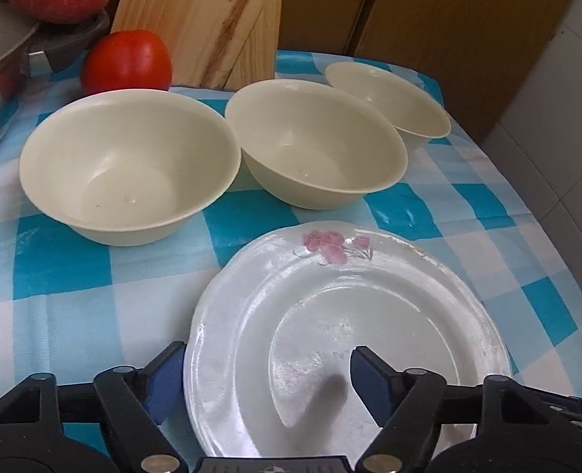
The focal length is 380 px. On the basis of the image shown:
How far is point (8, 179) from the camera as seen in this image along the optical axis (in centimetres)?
19.0

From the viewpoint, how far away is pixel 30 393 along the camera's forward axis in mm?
74

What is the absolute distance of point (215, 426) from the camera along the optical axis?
127 millimetres

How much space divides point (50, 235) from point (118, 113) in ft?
0.27

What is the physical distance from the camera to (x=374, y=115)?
0.835 ft

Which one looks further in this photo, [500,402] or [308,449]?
[308,449]

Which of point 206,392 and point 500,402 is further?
point 206,392

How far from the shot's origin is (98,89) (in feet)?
0.73

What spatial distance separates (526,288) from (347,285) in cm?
17.1

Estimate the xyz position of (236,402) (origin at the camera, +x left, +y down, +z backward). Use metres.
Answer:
(0.021, 0.066, -0.138)

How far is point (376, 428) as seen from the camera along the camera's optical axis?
15.1 centimetres

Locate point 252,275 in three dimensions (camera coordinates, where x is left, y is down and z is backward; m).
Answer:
(0.018, 0.019, -0.178)

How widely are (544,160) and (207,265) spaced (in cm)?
62.5

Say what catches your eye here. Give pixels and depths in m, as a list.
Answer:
- white scalloped plate (376, 325): 0.188 m

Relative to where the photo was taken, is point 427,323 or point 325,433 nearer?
point 325,433

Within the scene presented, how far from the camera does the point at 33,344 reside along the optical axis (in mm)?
137

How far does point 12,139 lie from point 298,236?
0.711ft

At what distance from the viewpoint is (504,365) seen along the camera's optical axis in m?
0.18
